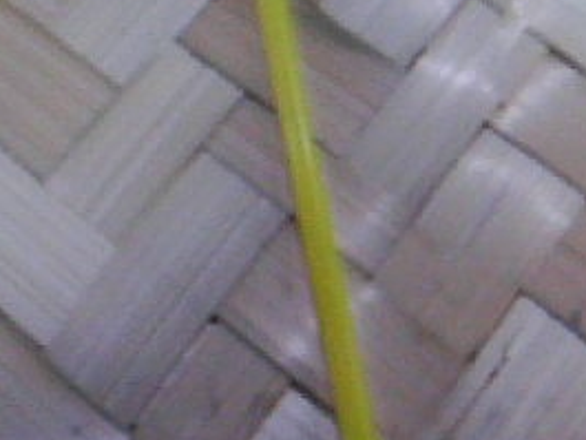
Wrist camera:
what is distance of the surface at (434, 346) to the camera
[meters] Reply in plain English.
In this image, the depth of the surface at (434, 346) is roughly 0.135 meters.

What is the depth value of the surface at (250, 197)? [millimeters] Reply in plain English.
Measured from the camera, the surface at (250, 197) is 140 millimeters away.

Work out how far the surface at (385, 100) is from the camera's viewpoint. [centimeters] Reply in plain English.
The surface at (385, 100) lies at roughly 14.3 centimeters from the camera.

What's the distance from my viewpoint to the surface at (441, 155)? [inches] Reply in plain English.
The camera is separated from the surface at (441, 155) by 5.6 inches.

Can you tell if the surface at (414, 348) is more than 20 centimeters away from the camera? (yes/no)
no

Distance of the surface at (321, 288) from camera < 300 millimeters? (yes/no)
yes

